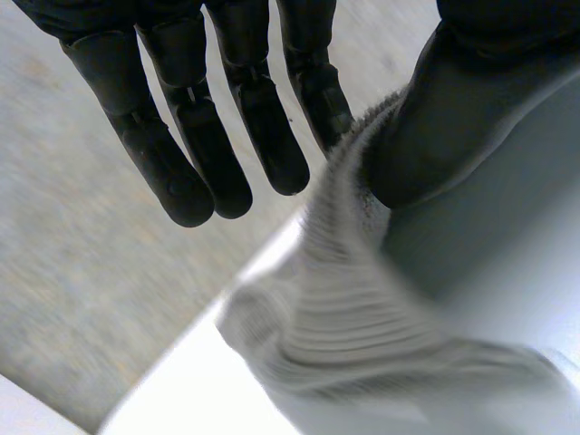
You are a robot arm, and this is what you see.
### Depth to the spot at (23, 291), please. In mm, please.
482

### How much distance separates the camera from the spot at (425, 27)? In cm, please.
69.3

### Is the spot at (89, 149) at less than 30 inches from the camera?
Yep.

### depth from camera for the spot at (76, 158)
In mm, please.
498

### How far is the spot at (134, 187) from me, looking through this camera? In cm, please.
52.4

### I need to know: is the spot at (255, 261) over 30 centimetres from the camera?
Yep.

